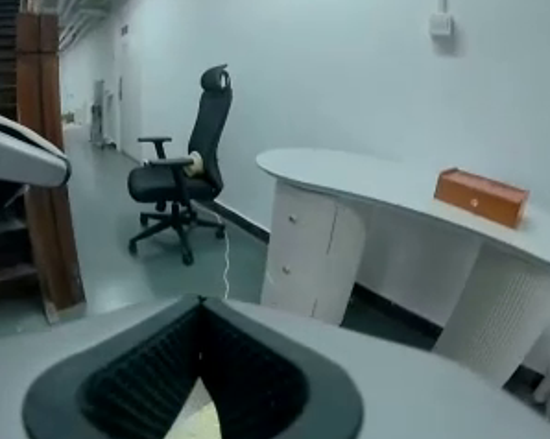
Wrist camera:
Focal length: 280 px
What is the distance between the camera and pixel <216, 8>, in feet?
=> 5.5 ft.
quick check: pixel <274, 261> or pixel <226, 233> closer to cam?
=> Pixel <274, 261>.
is pixel <399, 144> further away than 8 ft from cam
(yes/no)
=> No.
Estimate the distance that separates pixel <194, 292> and pixel <301, 45>. Give it in feet.
=> 4.9 ft.
